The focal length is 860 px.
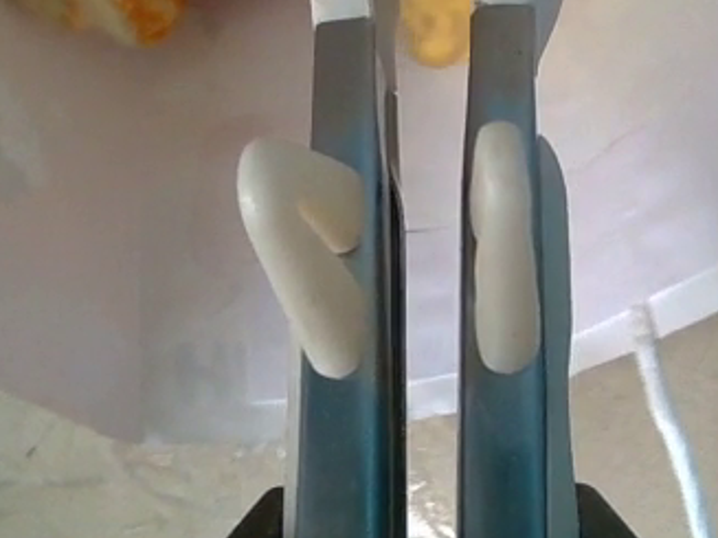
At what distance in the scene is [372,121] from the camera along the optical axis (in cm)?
9.2

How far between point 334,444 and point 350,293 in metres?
0.014

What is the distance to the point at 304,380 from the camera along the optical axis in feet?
0.270

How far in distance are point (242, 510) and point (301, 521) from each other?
22.4 centimetres

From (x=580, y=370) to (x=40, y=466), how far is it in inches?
8.39

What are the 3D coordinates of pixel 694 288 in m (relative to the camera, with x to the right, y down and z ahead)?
(0.091, 0.005, 0.228)

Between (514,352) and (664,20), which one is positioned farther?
(664,20)

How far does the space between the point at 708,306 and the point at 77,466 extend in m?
0.232

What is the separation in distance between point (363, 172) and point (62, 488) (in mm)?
282

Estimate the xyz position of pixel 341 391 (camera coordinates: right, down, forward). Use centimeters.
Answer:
(-0.2, 1.1, 8.1)

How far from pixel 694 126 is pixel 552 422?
0.178 m

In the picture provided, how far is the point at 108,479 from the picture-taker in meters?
0.321

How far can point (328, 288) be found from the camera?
3.20 inches

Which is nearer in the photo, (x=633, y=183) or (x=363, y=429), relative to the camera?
(x=363, y=429)

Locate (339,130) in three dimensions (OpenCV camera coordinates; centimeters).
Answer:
(-0.2, -1.5, 9.2)

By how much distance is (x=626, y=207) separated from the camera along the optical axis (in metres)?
0.238

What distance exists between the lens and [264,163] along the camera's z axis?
8.0cm

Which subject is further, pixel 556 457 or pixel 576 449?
pixel 576 449

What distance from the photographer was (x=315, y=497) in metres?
0.078

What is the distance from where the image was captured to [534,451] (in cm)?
7.6

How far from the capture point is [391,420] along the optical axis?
0.082 meters
